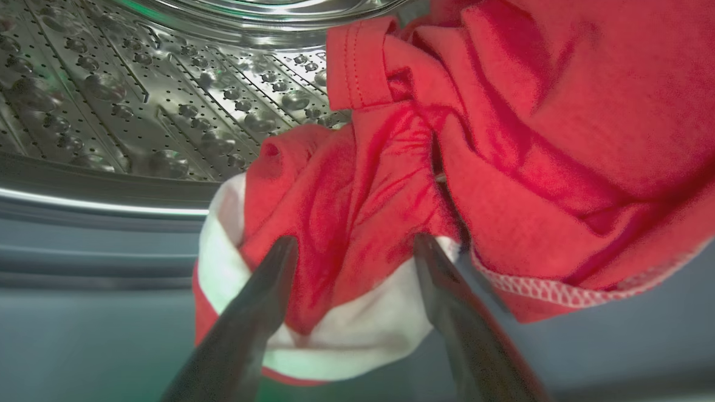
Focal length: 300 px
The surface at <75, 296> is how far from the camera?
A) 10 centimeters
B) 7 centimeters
A
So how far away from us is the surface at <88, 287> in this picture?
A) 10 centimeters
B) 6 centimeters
A
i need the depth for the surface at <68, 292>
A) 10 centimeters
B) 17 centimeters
A
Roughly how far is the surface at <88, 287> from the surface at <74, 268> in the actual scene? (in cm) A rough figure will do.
1 centimeter
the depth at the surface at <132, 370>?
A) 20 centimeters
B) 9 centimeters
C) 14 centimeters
B
